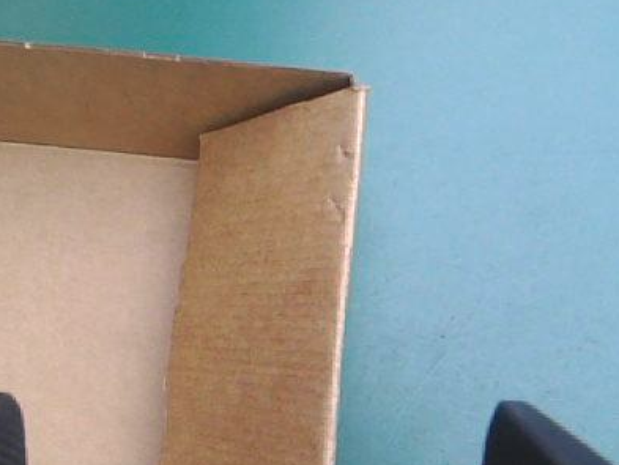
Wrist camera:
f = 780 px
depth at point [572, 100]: 0.395 m
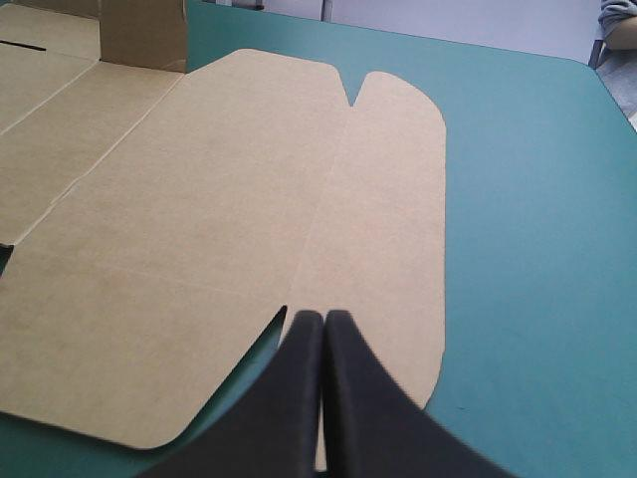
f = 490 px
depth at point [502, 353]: 0.313 m
